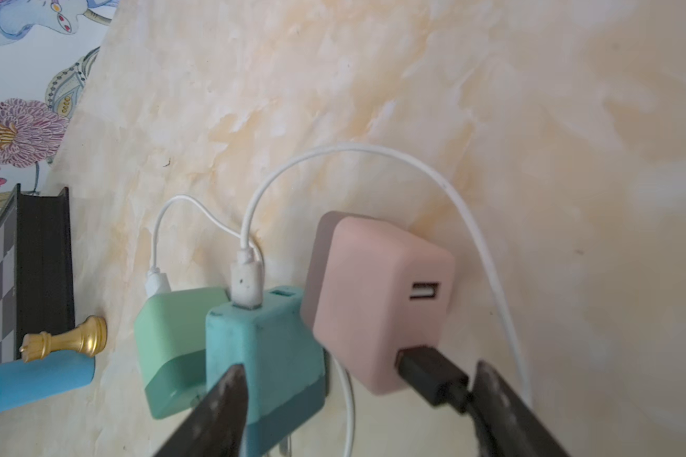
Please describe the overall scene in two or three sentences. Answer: Three block-shaped chargers, coloured green, teal and pink, are grouped together with white cables and a black plug attached. At the left are a gold chess piece, a blue object and a dark object with a chequered face, beneath a colourful illustrated print in the corner. Two dark gripper fingers are visible at the bottom edge.
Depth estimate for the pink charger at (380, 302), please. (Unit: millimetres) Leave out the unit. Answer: 97
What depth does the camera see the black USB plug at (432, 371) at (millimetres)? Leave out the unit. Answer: 89
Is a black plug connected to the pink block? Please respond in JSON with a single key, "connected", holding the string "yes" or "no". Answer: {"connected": "yes"}
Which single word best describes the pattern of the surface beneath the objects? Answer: Marbled
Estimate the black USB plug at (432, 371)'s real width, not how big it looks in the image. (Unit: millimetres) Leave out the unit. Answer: 11
